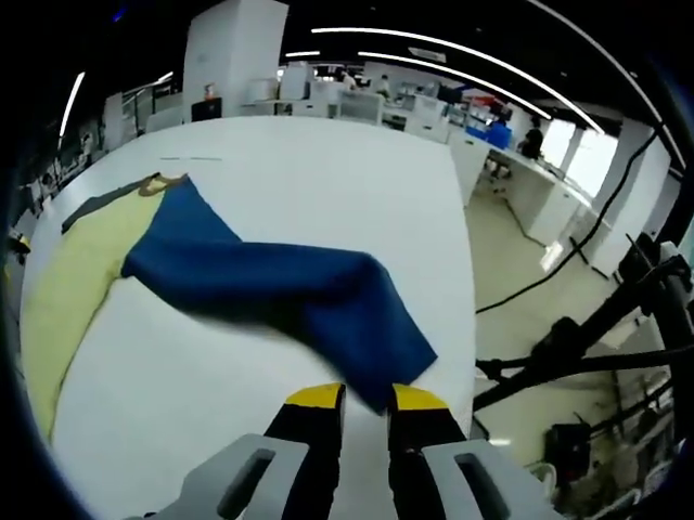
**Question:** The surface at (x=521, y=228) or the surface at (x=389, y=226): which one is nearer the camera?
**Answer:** The surface at (x=389, y=226)

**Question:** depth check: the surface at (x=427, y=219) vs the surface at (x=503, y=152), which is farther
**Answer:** The surface at (x=503, y=152)

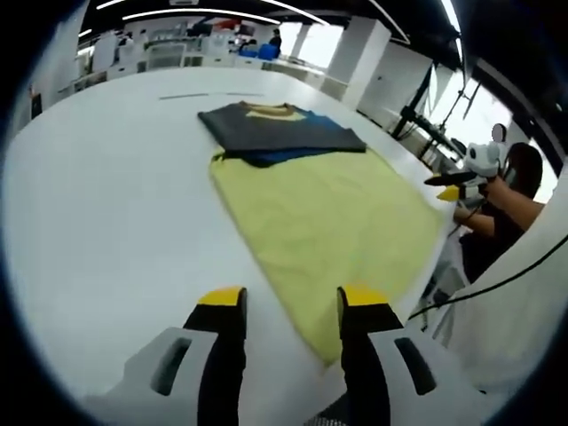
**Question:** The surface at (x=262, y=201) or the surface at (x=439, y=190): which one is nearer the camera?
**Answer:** The surface at (x=262, y=201)

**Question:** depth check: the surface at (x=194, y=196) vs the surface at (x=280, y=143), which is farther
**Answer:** The surface at (x=280, y=143)

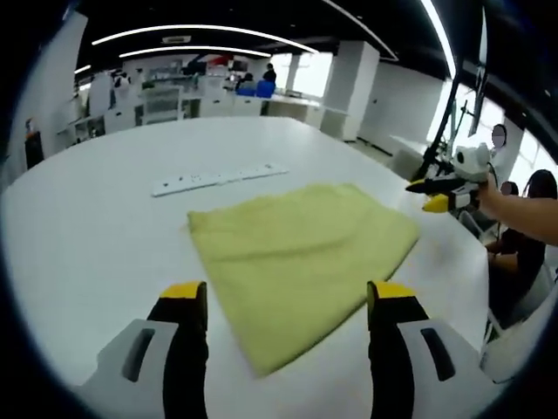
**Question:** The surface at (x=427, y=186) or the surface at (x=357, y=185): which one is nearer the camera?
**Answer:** The surface at (x=427, y=186)

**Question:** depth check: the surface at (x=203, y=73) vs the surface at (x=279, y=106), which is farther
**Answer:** The surface at (x=203, y=73)

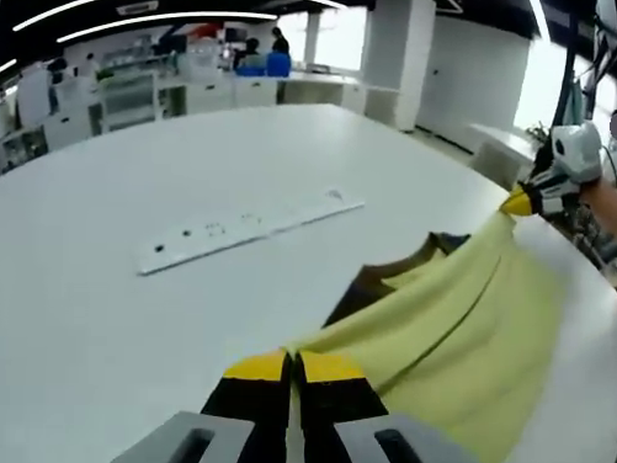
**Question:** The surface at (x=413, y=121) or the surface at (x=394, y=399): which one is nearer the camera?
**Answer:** The surface at (x=394, y=399)

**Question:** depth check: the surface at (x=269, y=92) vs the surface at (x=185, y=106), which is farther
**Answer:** The surface at (x=269, y=92)

